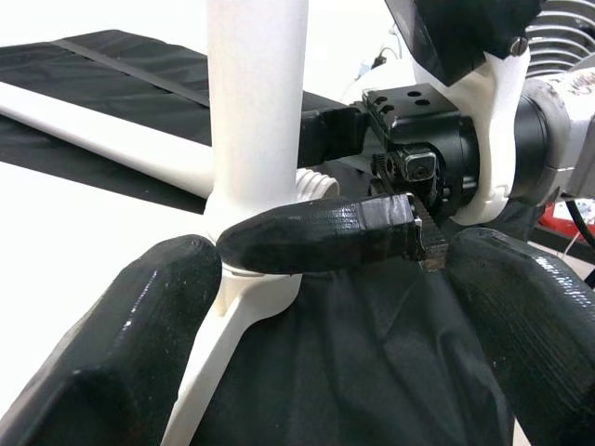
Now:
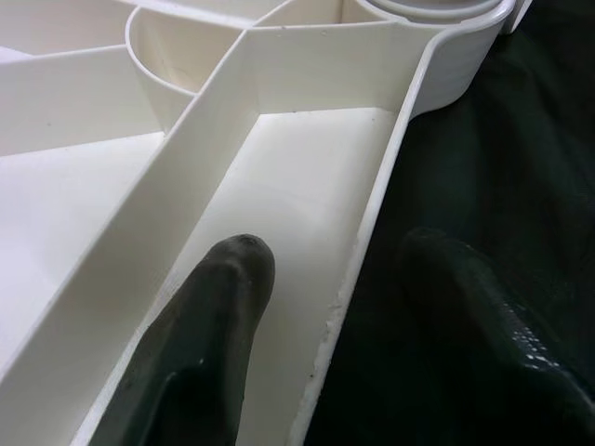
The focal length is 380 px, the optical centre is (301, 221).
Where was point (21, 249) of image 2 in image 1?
out of view
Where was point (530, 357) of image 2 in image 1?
on the gripper
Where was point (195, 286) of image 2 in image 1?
on the gripper
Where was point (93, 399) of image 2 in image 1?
out of view
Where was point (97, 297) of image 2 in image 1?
out of view
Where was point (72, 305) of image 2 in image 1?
out of view
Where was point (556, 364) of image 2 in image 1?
on the gripper
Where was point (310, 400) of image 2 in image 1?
out of view
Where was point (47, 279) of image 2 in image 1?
out of view
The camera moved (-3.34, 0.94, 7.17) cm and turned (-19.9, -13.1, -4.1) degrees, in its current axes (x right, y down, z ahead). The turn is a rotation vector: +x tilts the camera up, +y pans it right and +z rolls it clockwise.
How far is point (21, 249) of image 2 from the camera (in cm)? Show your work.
Same point in image 1: out of view, so can't triangulate
Estimated depth ≈ 14.3 cm
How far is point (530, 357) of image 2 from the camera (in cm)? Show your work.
Same point in image 1: it moves with the camera, so can't triangulate
Estimated depth ≈ 5.6 cm
